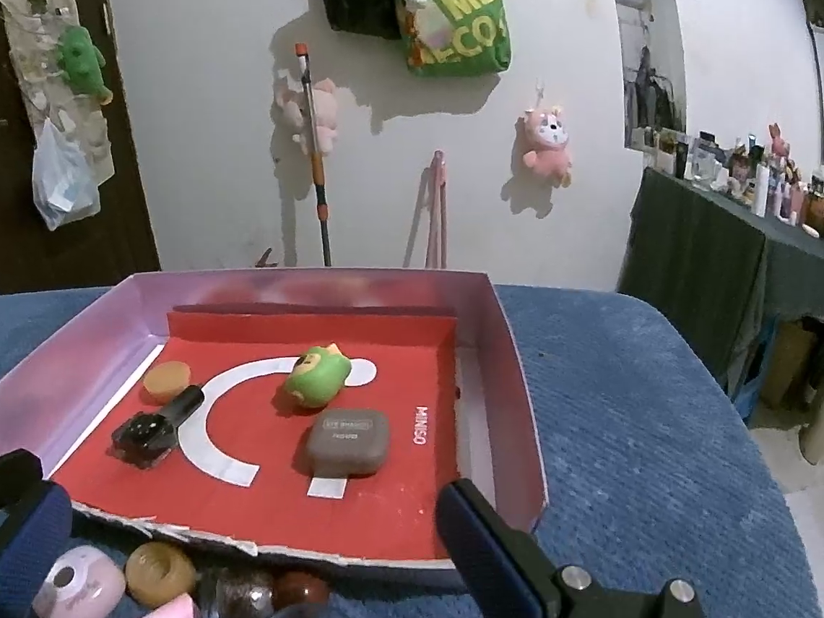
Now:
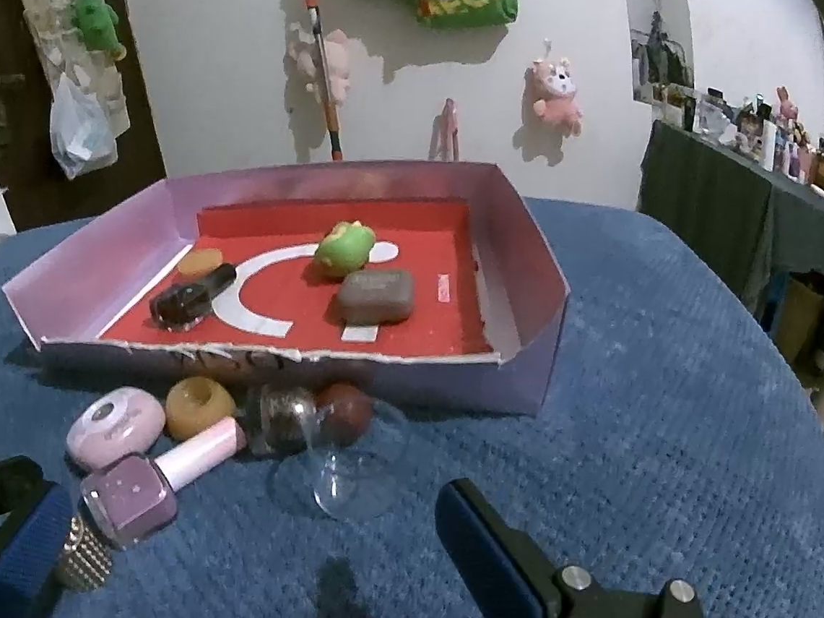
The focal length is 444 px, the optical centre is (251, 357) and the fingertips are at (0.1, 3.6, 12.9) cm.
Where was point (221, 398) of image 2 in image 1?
[180, 569]
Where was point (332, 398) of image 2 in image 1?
[290, 584]
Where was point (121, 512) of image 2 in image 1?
out of view
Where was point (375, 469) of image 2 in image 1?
out of view
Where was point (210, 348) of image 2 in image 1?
[167, 530]
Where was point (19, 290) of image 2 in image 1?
out of view
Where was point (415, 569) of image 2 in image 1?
out of view
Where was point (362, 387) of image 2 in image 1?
[320, 576]
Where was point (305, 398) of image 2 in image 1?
[262, 587]
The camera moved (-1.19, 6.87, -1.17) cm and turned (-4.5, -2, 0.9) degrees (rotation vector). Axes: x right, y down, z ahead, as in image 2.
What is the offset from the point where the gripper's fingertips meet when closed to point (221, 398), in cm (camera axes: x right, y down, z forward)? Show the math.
Match in image 1: (180, 569)
Lens distortion: too large to triangulate
Estimated depth ≈ 21.7 cm
Right of the camera = (x − centre x) × depth ÷ focal length = (221 − 251) × 21.7 ÷ 444 = -1.5 cm
Down from the camera = (y − centre y) × depth ÷ focal length = (398 − 357) × 21.7 ÷ 444 = 2.0 cm
Offset = (right, down, depth) − fingertips = (-1.5, 2.0, 21.7) − (0.1, 3.6, 12.9) = (-1.6, -1.6, 8.8) cm
Is that point where the fingertips would close? no
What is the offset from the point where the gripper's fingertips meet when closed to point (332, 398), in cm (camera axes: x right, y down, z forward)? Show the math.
Match in image 1: (290, 584)
Lens distortion: too large to triangulate
Estimated depth ≈ 19.2 cm
Right of the camera = (x − centre x) × depth ÷ focal length = (332 − 251) × 19.2 ÷ 444 = 3.5 cm
Down from the camera = (y − centre y) × depth ÷ focal length = (398 − 357) × 19.2 ÷ 444 = 1.8 cm
Offset = (right, down, depth) − fingertips = (3.5, 1.8, 19.2) − (0.1, 3.6, 12.9) = (3.4, -1.8, 6.3) cm
Is that point where the fingertips would close? no
